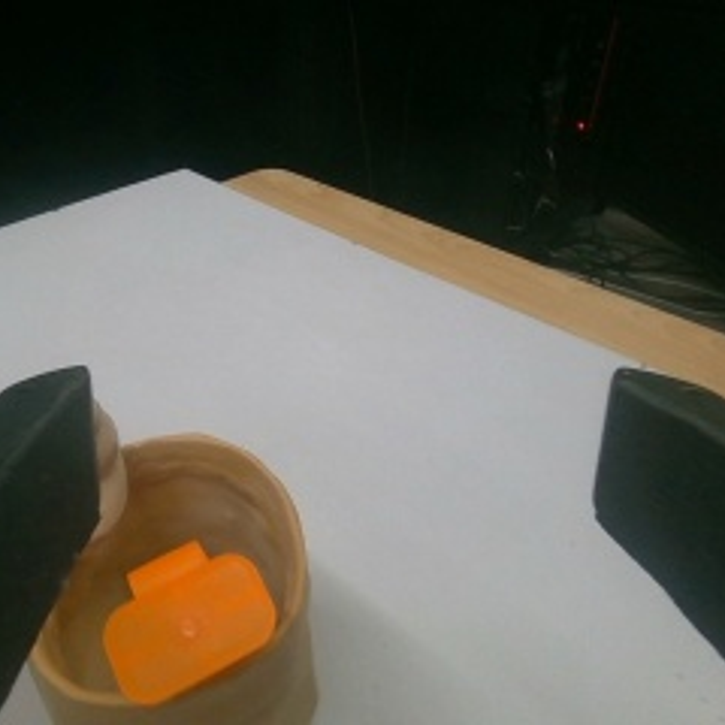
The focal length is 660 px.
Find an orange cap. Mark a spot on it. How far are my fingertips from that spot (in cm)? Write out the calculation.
Where the fingertips would meet: pixel (327, 400), depth: about 11.2 cm
Orange cap: pixel (191, 626), depth: about 10.1 cm
Forward = object depth - fingertip depth = 10.1 - 11.2 = -1.1 cm
Right of the fingertips: about -2.2 cm
Down from the fingertips: about 3.4 cm
Straight-line distance = sqrt(forward^2 + right^2 + down^2) = sqrt((-1.1)^2 + (-2.2)^2 + 3.4^2) = 4.2 cm
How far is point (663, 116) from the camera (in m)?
1.671
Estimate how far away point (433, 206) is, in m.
1.514
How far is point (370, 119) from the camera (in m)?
1.434
